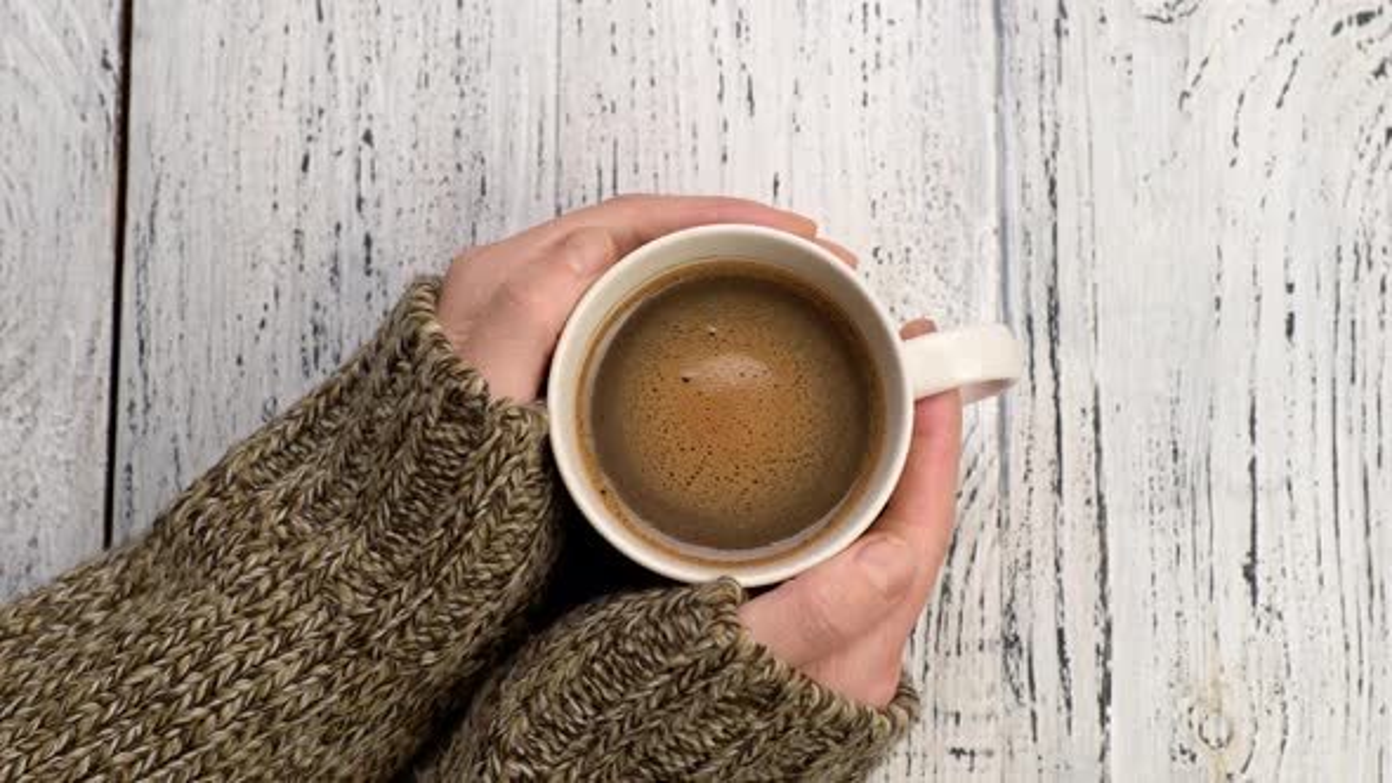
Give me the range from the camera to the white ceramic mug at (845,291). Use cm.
approximately 54.9 centimetres
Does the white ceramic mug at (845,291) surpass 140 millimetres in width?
no
